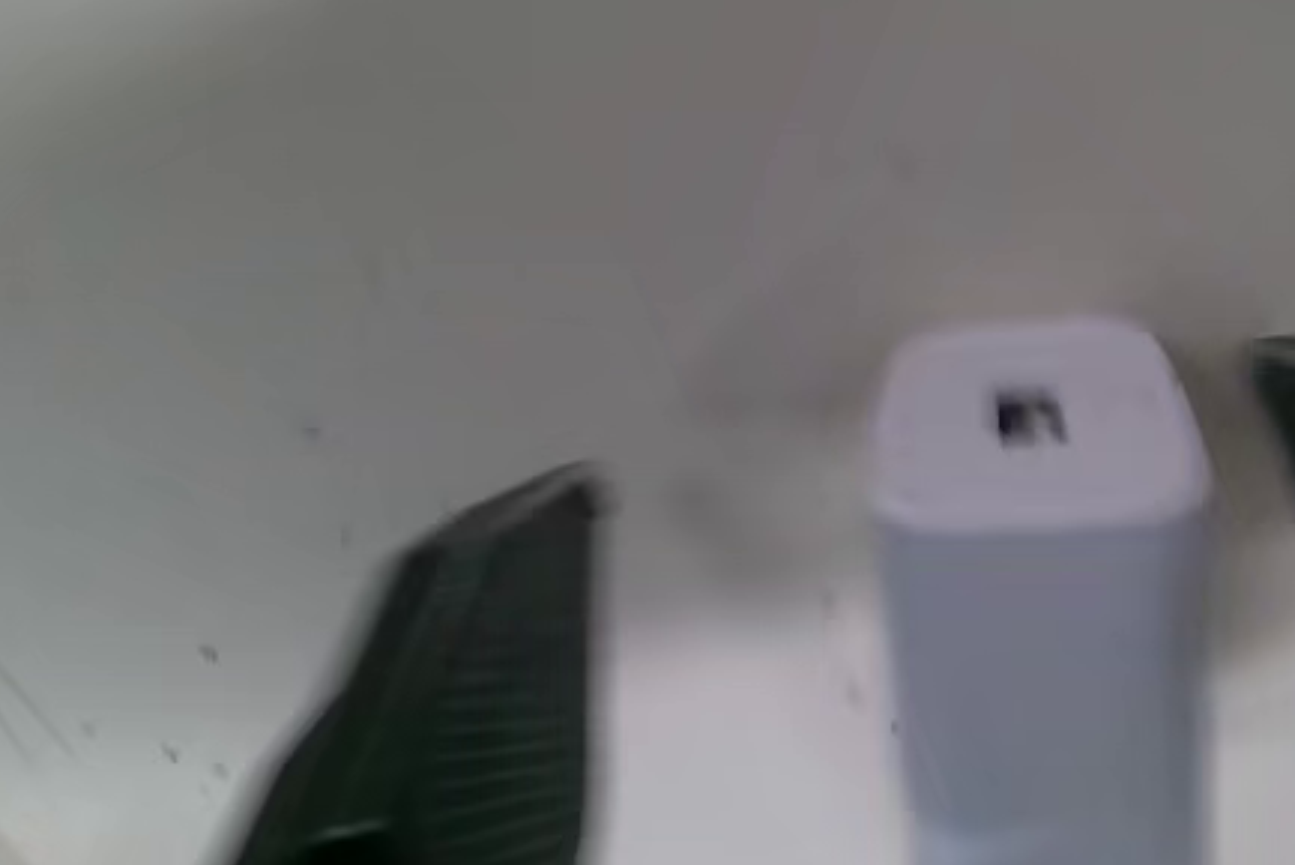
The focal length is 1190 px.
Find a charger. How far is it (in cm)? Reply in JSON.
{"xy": [1036, 621], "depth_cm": 8.6}
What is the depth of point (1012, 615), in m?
0.086
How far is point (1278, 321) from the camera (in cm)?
10.5
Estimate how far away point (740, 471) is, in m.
0.116
